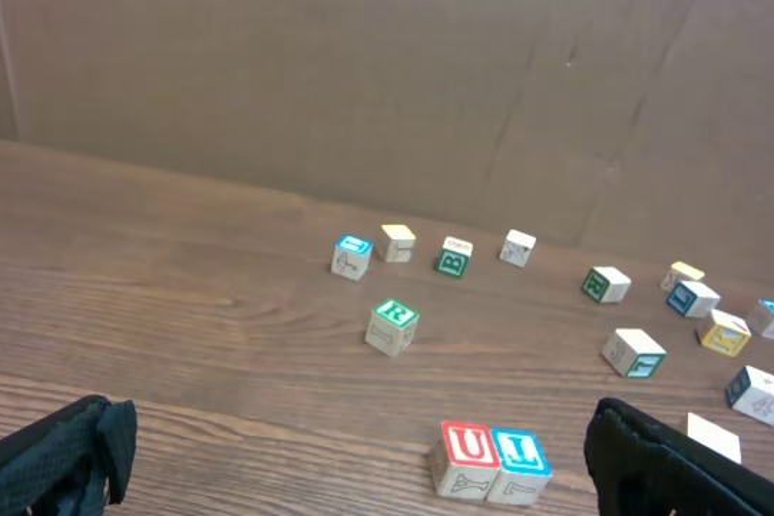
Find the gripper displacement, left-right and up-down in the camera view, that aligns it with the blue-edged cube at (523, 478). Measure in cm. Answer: right by 10 cm, down by 15 cm
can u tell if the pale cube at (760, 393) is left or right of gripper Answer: right
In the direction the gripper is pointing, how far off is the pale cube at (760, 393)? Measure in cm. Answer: 22 cm
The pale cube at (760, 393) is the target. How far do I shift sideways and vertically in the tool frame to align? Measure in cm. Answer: right by 34 cm, down by 19 cm
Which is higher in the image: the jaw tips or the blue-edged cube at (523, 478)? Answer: the jaw tips
